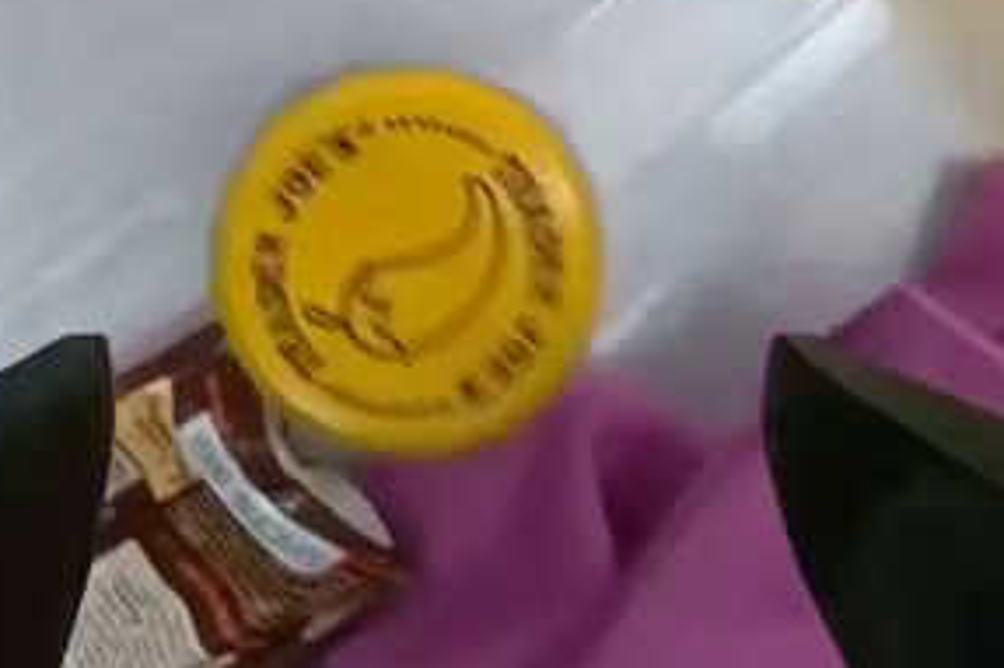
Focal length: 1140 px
After rotating the frame by 180°, which direction from the flat brown packet at pixel (x=218, y=571), left or right, would you look to find the yellow-lidded spice jar?

left

If this picture were rotated 180 degrees, would the flat brown packet at pixel (x=218, y=571) end up to the right or left of the yellow-lidded spice jar?

right

Viewing this photo on a small screen that starts at the top and scrolls down, which of the yellow-lidded spice jar or the flat brown packet at pixel (x=218, y=571) comes into view last?

the flat brown packet

